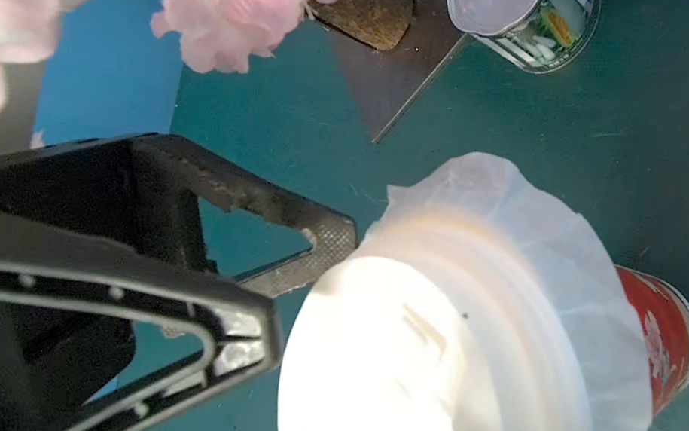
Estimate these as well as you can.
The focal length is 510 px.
Seen from the camera, the surface at (611,196) lies at a depth of 10.5 inches.
From the lens, the surface at (592,180) is about 10.9 inches away.
The scene depth at the surface at (605,399) is 4.2 inches.
From the viewpoint of this photo, the surface at (599,373) is 4.2 inches away.
The surface at (578,299) sits 4.4 inches from the camera.
The distance between the lens and the surface at (589,404) is 4.1 inches.
